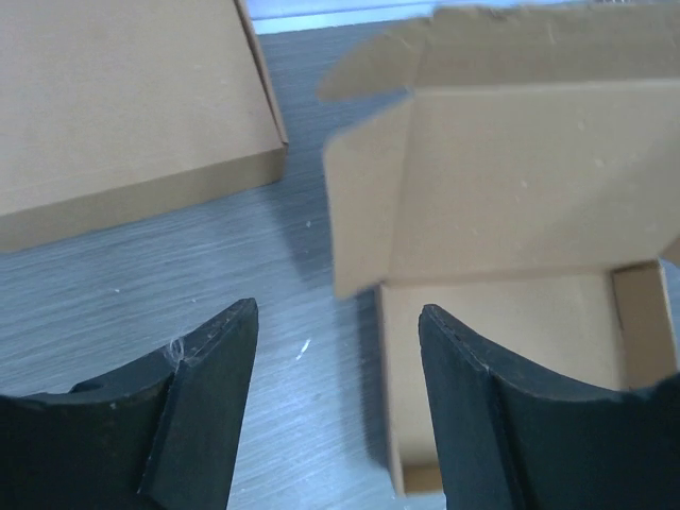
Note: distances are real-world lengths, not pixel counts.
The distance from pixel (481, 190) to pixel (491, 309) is 7.2 in.
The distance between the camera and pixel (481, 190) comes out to 10.8 in.
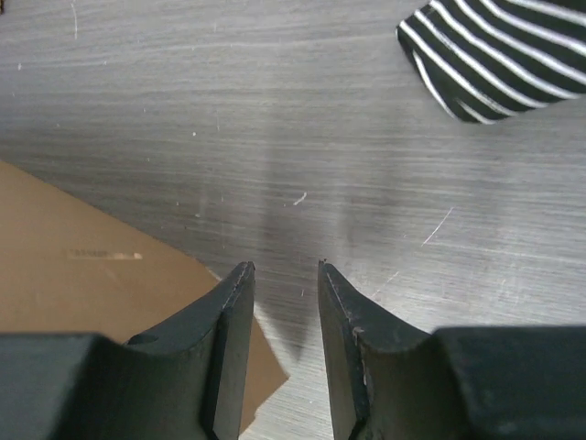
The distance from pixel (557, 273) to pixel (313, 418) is 7.5 in.
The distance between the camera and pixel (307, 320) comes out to 10.4 in.
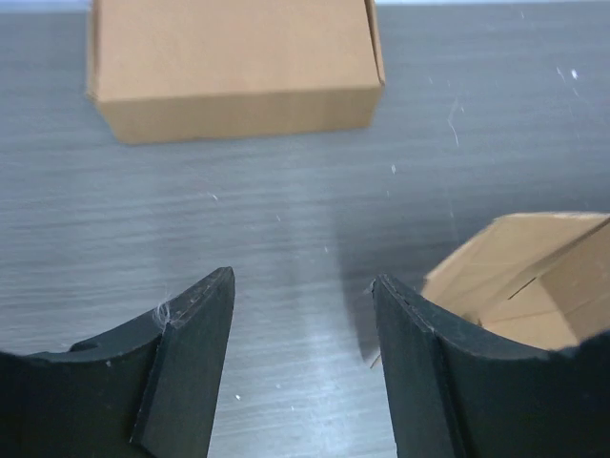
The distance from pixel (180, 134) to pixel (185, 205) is 2.8 in.
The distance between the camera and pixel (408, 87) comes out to 16.4 in.
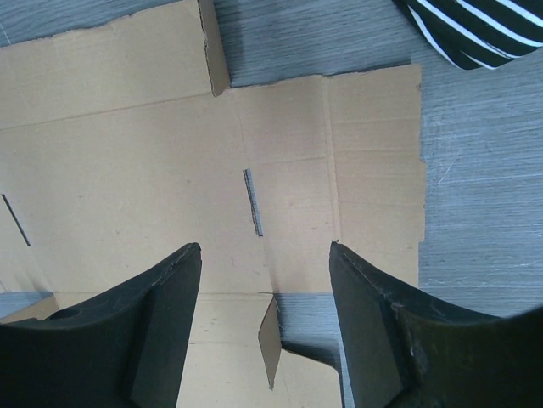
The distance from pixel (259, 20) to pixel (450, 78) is 5.0 in.
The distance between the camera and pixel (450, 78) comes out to 8.2 in.
